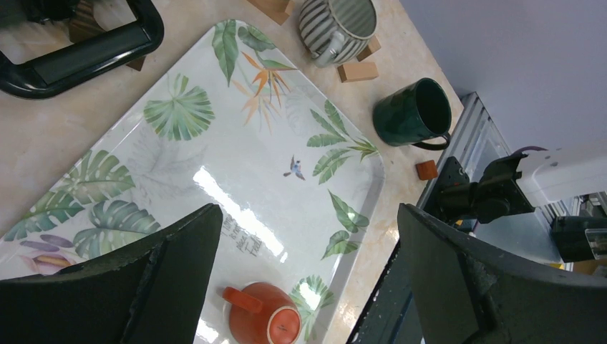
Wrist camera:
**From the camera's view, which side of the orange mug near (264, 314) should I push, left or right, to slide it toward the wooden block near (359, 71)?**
left

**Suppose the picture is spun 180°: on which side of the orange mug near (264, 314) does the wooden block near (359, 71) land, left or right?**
left

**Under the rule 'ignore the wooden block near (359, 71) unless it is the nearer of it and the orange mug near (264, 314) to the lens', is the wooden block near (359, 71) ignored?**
yes

